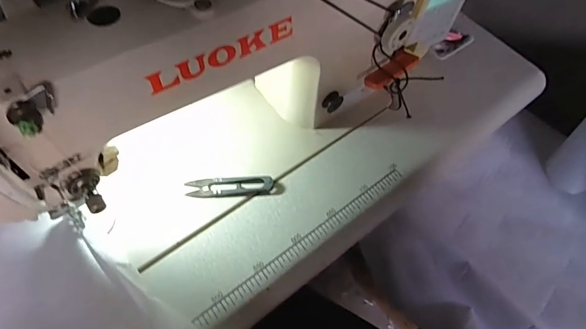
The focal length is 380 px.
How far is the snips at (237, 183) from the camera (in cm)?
43.1
